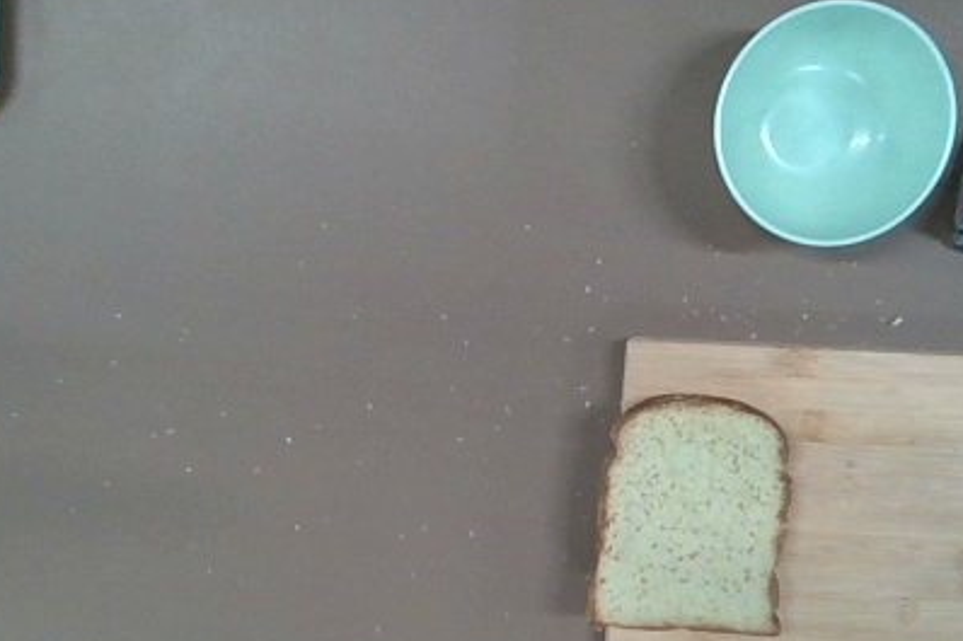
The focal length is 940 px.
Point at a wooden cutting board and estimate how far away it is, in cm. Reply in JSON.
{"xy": [891, 639], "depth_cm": 56.7}
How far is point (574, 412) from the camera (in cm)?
56.1
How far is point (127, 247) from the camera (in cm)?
55.3
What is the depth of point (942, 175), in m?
0.52
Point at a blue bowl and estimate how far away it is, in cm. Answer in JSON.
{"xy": [838, 114], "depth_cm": 50.1}
